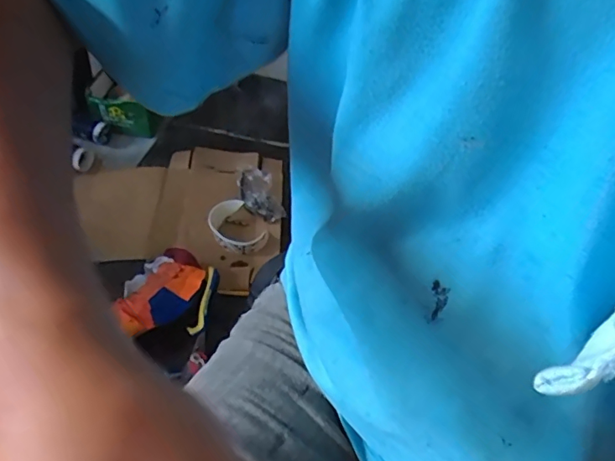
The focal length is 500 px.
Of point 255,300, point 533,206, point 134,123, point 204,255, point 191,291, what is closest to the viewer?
point 533,206

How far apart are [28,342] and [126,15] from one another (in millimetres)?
169

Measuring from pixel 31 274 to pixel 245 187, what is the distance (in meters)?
0.849

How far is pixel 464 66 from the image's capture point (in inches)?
7.62

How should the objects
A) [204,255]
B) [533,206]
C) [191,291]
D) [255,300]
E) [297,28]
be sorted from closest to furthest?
[533,206] → [297,28] → [255,300] → [191,291] → [204,255]

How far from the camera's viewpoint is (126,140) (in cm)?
104.6

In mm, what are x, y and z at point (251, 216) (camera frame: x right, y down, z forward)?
(-105, -25, 926)

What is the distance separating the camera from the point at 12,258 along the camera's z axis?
138 millimetres

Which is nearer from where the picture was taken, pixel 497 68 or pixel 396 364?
pixel 497 68

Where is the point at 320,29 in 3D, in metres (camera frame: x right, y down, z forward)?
(0.006, -0.094, 0.236)

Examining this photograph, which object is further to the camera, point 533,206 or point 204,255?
point 204,255

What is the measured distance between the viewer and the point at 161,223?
87.6 cm

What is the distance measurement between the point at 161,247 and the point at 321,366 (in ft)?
1.982

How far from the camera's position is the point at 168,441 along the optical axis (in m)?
0.116

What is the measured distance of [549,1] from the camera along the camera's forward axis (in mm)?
172

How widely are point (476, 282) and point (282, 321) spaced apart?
18.4cm

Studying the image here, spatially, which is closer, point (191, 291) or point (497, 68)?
point (497, 68)

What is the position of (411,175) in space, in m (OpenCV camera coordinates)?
(0.047, -0.025, 0.230)

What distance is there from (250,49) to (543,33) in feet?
0.504

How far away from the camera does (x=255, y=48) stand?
27.8 centimetres

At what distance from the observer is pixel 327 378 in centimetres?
32.3

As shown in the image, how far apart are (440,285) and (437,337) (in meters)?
0.027

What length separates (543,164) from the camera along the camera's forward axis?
0.206 metres
